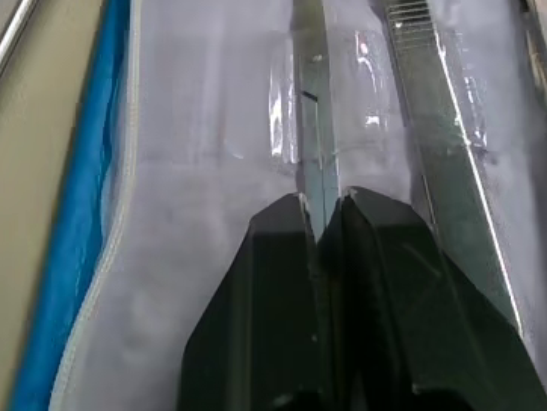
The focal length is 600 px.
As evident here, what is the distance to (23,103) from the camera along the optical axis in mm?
121

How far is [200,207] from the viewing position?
0.104m

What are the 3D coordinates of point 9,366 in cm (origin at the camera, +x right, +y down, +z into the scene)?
(-4.2, 2.5, 9.6)

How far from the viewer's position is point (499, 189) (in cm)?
10.5

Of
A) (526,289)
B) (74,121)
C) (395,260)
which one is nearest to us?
(395,260)

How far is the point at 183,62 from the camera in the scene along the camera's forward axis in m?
0.121

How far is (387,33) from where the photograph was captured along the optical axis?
0.400 ft

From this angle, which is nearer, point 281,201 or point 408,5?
point 281,201

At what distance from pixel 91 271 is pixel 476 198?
0.217 feet

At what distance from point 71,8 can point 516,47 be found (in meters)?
0.097

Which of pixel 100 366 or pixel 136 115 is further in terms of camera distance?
pixel 136 115

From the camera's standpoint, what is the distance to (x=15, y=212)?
109 mm

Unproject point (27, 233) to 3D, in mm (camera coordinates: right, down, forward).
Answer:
(-44, 5, 107)

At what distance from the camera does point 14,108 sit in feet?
0.394

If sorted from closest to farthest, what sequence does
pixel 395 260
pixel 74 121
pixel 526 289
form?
pixel 395 260 → pixel 526 289 → pixel 74 121

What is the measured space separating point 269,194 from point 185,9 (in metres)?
0.050

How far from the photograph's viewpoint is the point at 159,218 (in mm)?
104

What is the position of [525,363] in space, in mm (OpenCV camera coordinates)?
(26, 16, 64)

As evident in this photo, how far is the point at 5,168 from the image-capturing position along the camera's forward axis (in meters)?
0.114

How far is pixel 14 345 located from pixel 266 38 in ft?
0.240

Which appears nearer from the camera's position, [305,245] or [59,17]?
[305,245]

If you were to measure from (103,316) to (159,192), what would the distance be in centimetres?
2.4
